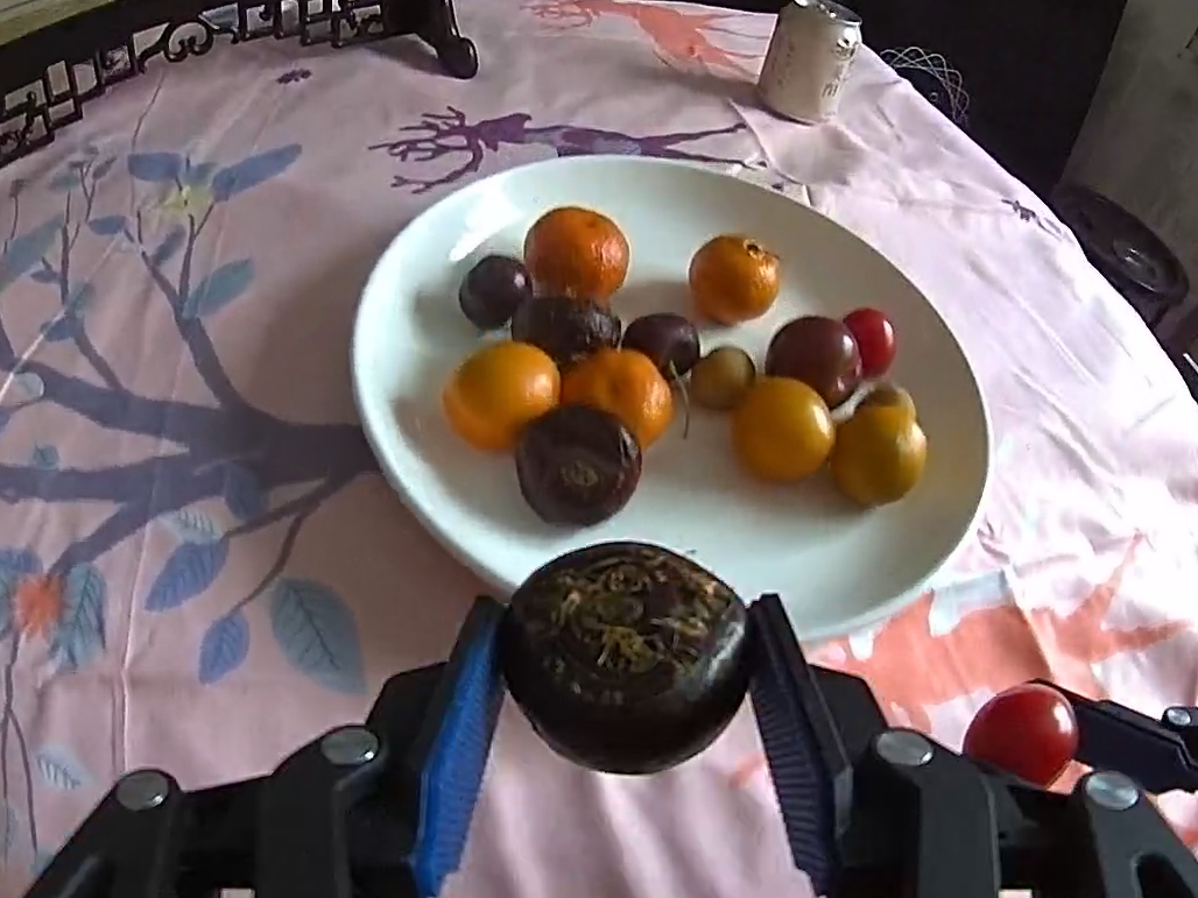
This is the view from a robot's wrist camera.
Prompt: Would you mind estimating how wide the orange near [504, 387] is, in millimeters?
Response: ~40 mm

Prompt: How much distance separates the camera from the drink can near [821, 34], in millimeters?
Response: ~442 mm

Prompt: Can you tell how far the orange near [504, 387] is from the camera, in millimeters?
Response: ~237 mm

